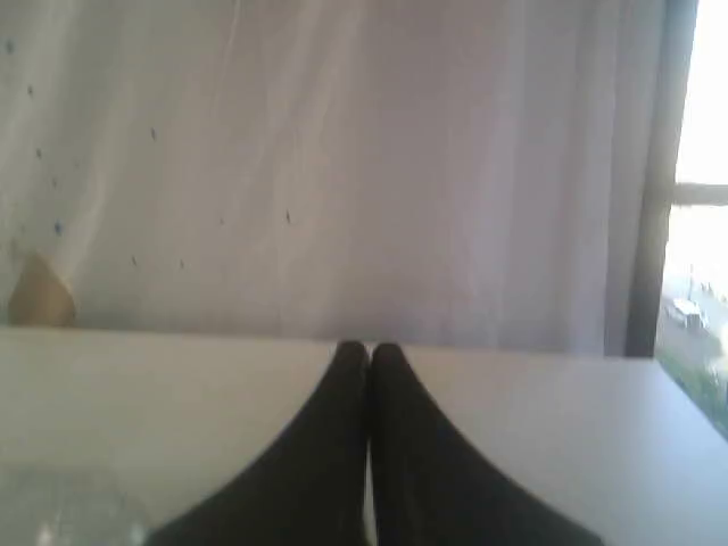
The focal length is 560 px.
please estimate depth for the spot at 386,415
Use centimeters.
8.7 centimeters
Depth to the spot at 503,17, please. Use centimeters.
72.5 centimeters
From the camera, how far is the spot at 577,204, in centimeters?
76.0 centimeters
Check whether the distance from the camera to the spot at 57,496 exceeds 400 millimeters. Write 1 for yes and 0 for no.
1
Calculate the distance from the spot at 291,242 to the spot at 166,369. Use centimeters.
23.9 centimeters
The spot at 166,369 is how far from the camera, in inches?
29.0 inches
